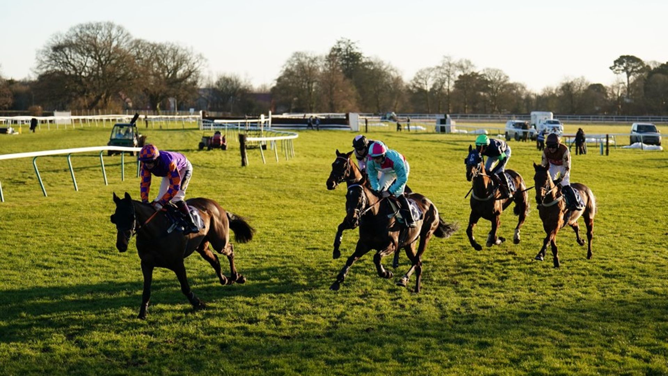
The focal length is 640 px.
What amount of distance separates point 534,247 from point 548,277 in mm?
2224

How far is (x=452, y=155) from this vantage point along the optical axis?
32344mm

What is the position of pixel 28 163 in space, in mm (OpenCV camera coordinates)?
(-11508, -925, 23953)

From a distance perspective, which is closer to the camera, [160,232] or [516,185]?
[160,232]

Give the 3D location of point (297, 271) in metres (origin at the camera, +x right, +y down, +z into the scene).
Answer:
(-0.57, 1.31, 10.01)

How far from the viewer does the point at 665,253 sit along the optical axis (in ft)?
37.5

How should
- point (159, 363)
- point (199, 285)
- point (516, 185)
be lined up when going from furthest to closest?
point (516, 185)
point (199, 285)
point (159, 363)

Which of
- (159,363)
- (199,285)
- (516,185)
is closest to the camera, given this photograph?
(159,363)

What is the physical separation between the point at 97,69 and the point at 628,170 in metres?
62.3

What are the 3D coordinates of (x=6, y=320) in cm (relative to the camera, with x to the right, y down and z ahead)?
(-383, 155, 745)

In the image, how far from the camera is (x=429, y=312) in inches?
312

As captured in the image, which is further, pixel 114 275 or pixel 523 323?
pixel 114 275

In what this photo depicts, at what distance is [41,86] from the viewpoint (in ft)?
234

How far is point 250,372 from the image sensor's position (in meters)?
6.04

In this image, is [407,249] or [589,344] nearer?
[589,344]

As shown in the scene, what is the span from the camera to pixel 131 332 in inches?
280

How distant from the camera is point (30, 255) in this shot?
1070 centimetres

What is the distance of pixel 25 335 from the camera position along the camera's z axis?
22.9 ft

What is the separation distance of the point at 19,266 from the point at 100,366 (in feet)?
15.3

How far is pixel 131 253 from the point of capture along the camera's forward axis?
1103cm

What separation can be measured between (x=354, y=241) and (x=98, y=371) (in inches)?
268

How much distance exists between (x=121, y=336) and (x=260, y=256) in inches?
166

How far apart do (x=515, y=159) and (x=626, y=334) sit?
24.4 metres
